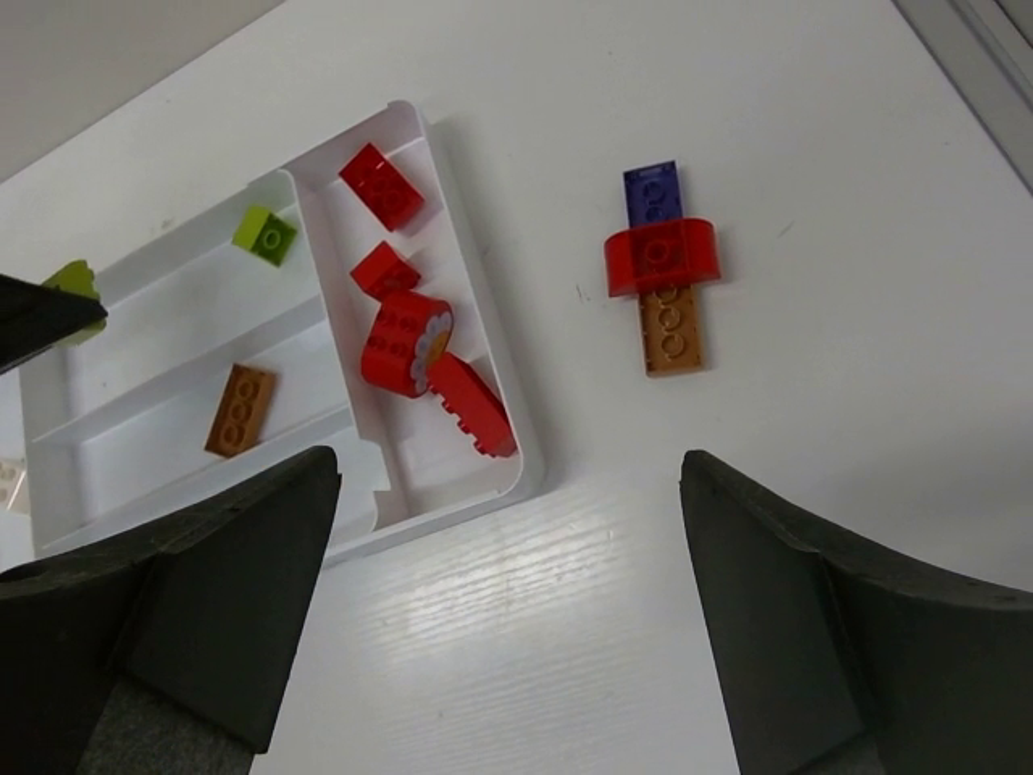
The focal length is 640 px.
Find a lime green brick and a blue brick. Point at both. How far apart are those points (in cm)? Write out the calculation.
Lime green brick: at (263, 234), depth ≈ 43.7 cm
Blue brick: at (651, 189), depth ≈ 37.8 cm
Gap across the image ≈ 25.7 cm
Depth gap = 43.7 - 37.8 = 5.9 cm
Straight-line distance = √(gap across the image² + depth gap²) = √(25.7² + 5.9²) = 26.4 cm
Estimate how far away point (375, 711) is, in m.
0.372
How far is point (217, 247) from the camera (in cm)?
48.2
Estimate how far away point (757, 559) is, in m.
0.098
